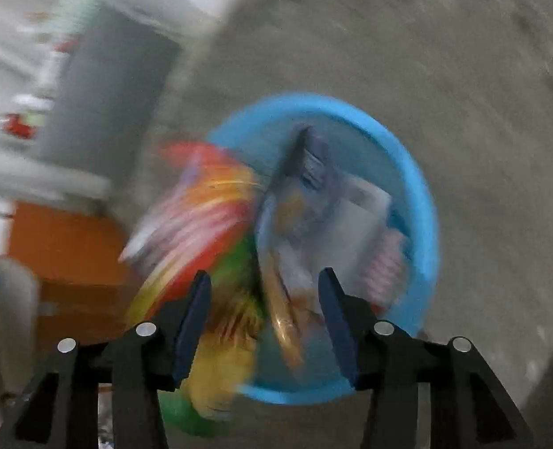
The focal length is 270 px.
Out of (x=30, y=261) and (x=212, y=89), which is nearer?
(x=30, y=261)

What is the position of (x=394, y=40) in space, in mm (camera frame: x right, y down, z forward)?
(235, -350, 401)

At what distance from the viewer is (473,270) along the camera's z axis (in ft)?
0.97

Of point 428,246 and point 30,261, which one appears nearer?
point 428,246

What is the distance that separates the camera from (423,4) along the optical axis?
1.184 ft

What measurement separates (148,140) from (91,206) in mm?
424

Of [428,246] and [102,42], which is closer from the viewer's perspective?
[428,246]

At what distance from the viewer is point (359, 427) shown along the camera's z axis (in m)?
0.34

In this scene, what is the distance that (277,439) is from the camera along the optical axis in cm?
41.5

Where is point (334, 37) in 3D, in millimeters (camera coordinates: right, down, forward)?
(134, -407, 484)

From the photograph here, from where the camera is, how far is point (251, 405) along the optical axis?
0.47 metres

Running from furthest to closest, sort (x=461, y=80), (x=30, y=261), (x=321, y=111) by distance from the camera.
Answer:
(x=30, y=261) > (x=461, y=80) > (x=321, y=111)

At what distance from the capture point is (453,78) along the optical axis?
33.3 centimetres

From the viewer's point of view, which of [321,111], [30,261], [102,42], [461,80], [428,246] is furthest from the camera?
[102,42]

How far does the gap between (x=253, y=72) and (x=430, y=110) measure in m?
0.45

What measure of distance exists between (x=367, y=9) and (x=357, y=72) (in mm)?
196

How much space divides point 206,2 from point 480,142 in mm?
950

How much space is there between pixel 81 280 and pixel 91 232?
28.3 centimetres

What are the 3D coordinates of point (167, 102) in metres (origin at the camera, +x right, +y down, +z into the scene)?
(-0.389, -0.438, 0.850)

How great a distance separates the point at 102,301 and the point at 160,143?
1.795 feet

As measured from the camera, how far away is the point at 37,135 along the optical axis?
65.8cm

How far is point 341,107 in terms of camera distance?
0.705ft

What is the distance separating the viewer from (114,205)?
99.2cm
